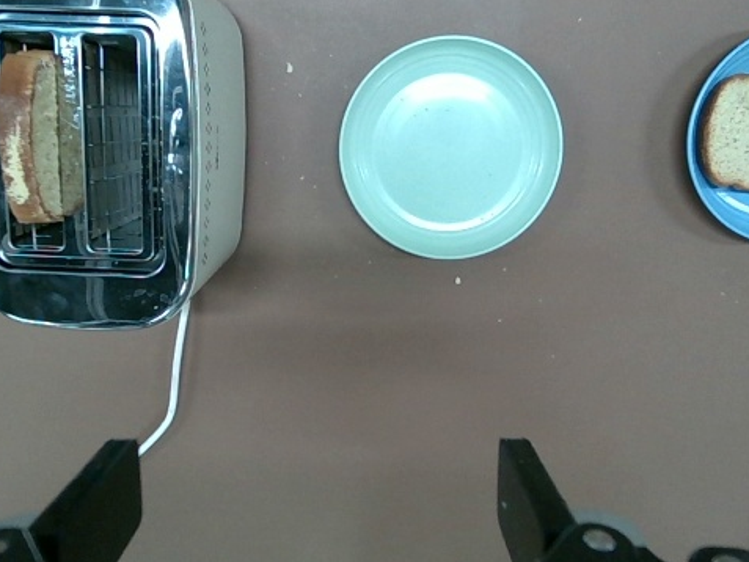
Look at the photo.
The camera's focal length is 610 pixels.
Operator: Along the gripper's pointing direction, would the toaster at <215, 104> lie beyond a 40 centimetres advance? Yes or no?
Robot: no
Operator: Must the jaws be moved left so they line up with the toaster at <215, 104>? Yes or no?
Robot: yes
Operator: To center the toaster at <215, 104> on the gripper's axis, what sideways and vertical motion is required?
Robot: left 9.5 centimetres / up 12.2 centimetres
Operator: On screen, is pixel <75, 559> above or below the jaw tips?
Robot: below
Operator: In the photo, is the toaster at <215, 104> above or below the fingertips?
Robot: above
